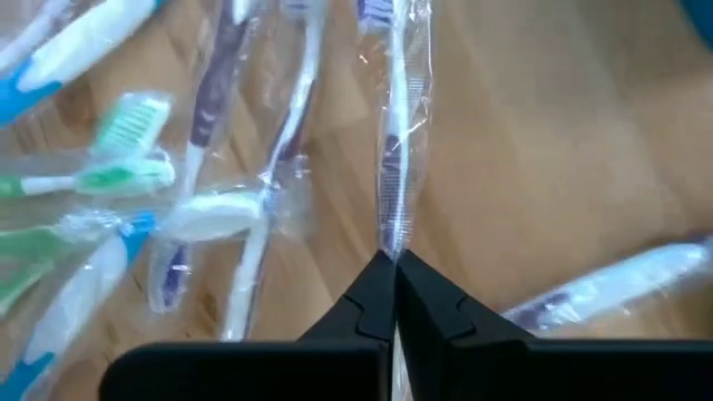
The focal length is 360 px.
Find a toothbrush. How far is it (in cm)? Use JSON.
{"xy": [85, 291], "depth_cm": 13.5}
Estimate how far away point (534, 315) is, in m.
0.124
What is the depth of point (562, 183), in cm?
12.6
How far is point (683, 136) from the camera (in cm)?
12.4
